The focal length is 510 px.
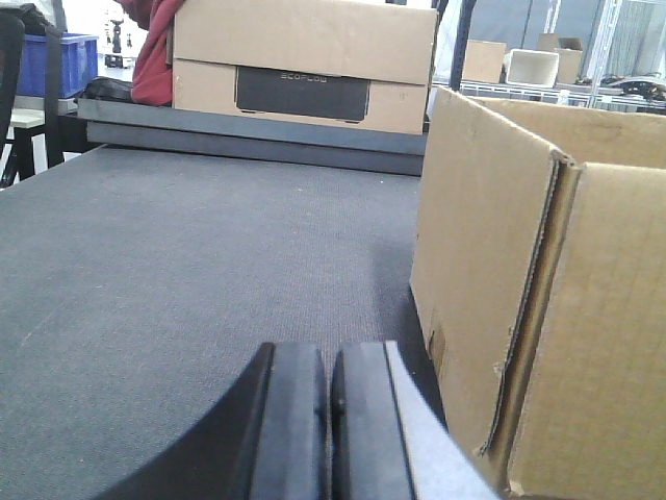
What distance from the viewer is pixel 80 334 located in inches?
16.29

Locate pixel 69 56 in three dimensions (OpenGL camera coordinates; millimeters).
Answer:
(-654, 441, -1346)

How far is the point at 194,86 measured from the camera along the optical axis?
916mm

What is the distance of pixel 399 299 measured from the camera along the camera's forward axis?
0.523 meters

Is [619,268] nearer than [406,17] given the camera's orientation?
Yes

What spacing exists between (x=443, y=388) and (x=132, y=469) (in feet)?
0.670

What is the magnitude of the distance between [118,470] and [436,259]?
263 mm

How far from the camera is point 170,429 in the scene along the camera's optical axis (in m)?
0.330

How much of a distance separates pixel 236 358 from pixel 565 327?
0.850 ft

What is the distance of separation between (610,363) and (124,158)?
85.3 centimetres

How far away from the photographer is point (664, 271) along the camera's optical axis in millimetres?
205

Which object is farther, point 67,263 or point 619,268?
point 67,263

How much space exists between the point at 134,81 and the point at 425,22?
0.532 meters

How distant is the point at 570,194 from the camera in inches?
7.87

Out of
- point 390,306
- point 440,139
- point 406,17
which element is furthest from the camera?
point 406,17

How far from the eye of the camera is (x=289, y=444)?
0.073m

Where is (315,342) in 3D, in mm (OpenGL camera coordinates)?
(-5, -98, -437)

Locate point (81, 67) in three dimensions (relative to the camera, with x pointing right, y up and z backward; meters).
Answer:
(-0.667, 0.444, -1.442)

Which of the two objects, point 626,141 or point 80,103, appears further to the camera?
point 80,103

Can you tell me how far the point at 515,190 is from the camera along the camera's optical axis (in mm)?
244

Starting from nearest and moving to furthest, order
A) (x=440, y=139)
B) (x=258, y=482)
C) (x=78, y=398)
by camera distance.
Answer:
(x=258, y=482) < (x=78, y=398) < (x=440, y=139)

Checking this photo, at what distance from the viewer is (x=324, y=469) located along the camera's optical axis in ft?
0.236

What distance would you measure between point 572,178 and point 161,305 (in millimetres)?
371
